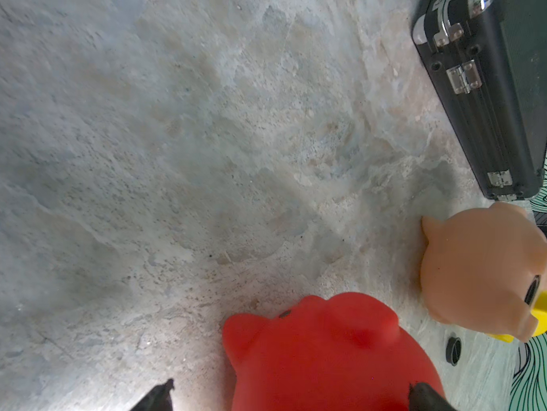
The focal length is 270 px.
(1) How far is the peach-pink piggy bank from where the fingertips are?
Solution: About 23.0 cm
